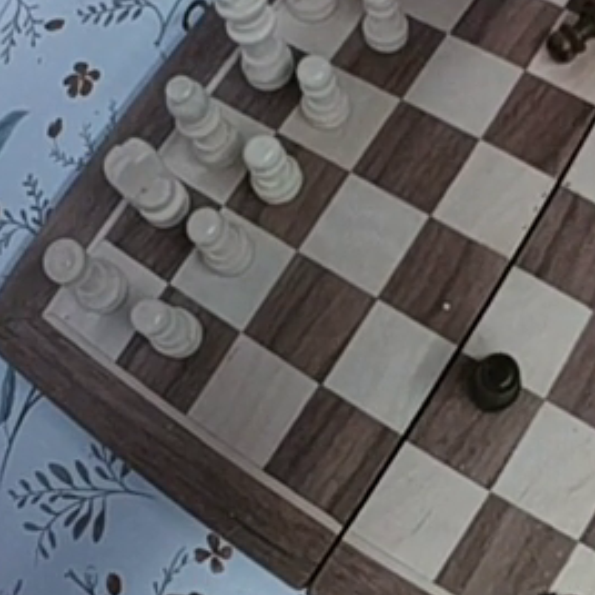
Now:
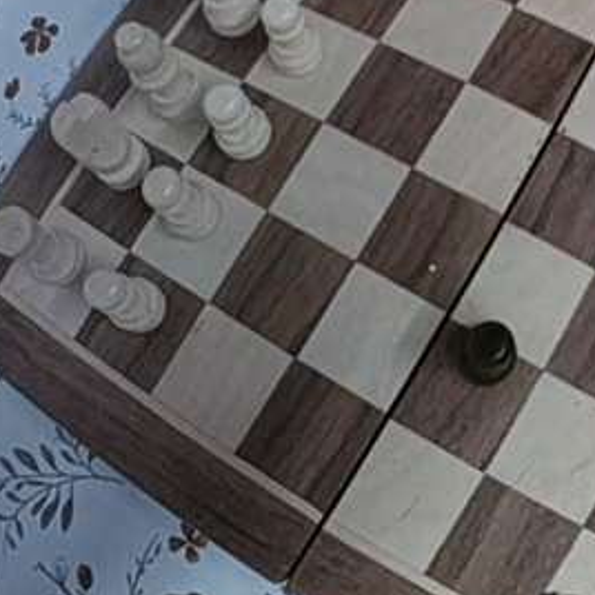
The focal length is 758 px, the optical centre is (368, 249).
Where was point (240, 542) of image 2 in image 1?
[266, 551]
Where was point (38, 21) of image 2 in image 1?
[81, 65]
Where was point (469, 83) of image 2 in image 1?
[482, 139]
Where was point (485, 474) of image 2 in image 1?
[490, 492]
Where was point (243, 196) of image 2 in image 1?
[275, 237]
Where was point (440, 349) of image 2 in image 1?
[452, 379]
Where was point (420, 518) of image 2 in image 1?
[431, 531]
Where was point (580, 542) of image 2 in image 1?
[575, 556]
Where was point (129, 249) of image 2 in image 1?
[169, 282]
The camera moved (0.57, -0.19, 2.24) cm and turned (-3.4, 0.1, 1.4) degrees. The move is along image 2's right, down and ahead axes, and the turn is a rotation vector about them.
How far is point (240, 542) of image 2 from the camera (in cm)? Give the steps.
In image 1: (266, 551)
Lens distortion: too large to triangulate
Estimated depth ~ 18.8 cm
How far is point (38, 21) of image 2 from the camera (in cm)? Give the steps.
In image 1: (81, 65)
Lens distortion: too large to triangulate
Estimated depth ~ 26.9 cm
